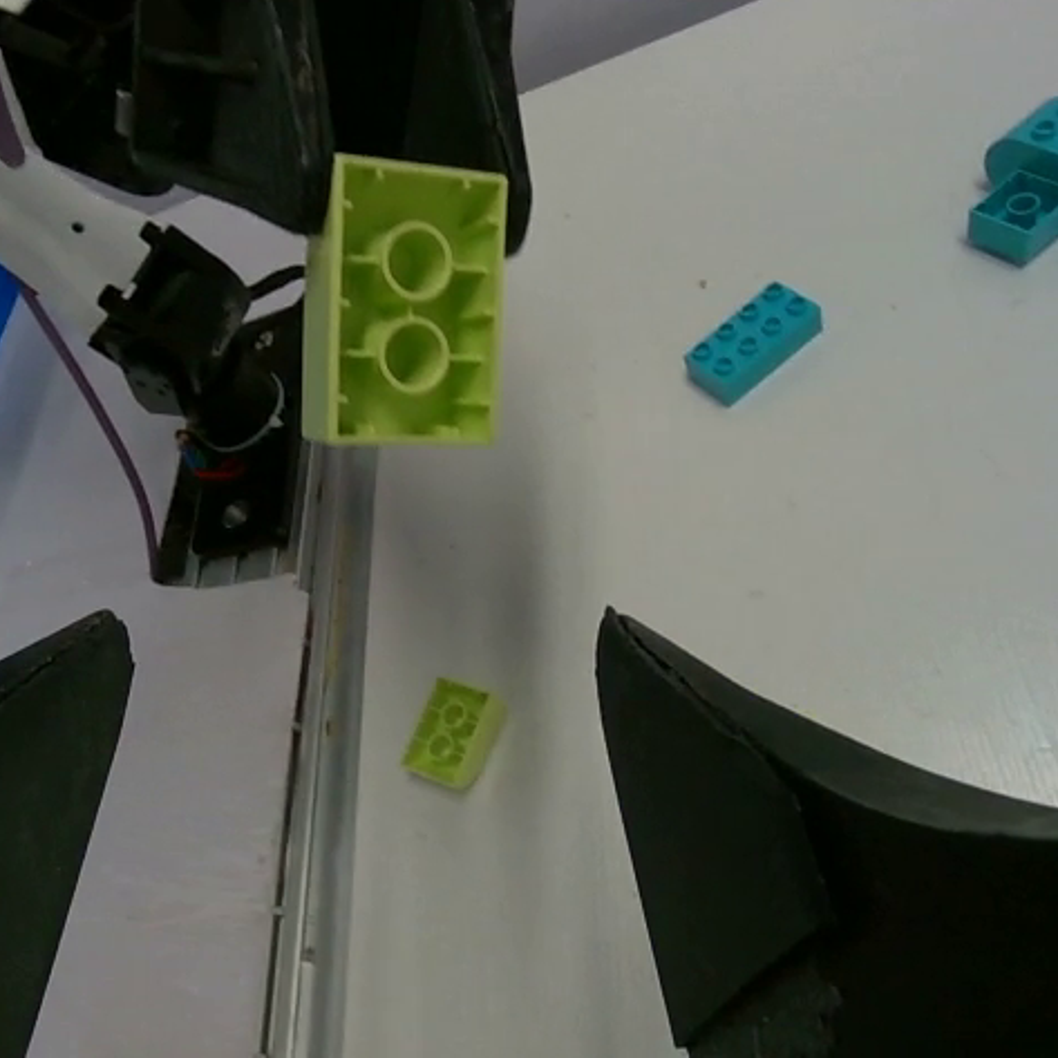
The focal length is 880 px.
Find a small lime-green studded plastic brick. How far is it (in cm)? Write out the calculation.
Pixel: (408, 253)
Edge pixels: (395, 440), (411, 164)
Apparent span = √((411 − 395)² + (440 − 164)²) = 276 px
True span ≈ 4.8 cm
Depth = focal length × true span / apparent span = 880 × 4.8 / 276 = 15.3 cm
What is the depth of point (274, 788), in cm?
46.2
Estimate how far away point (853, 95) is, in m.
0.53
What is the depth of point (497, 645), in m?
0.45
